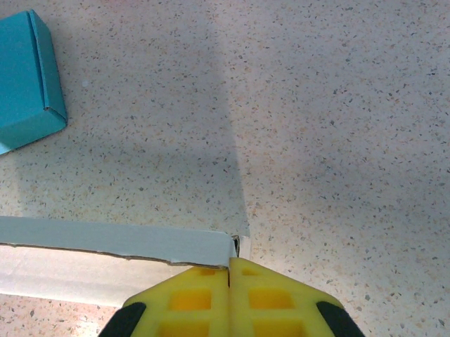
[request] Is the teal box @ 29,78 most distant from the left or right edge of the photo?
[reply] right
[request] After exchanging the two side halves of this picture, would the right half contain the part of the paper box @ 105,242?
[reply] yes
